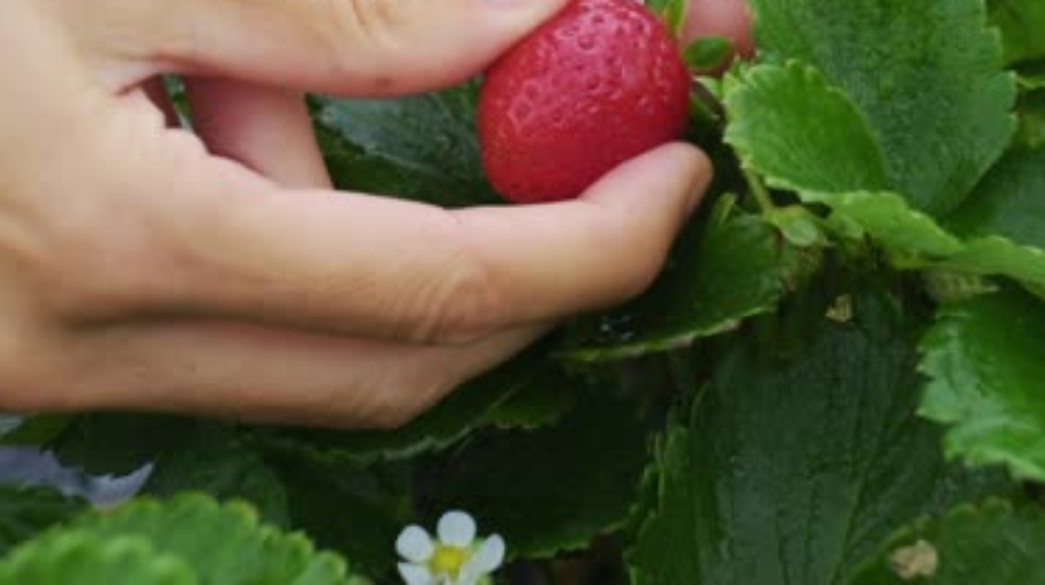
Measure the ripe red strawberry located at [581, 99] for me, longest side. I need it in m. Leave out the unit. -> 0.035
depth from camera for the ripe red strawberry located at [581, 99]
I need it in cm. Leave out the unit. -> 43.3
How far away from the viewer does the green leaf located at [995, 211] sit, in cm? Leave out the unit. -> 42.8
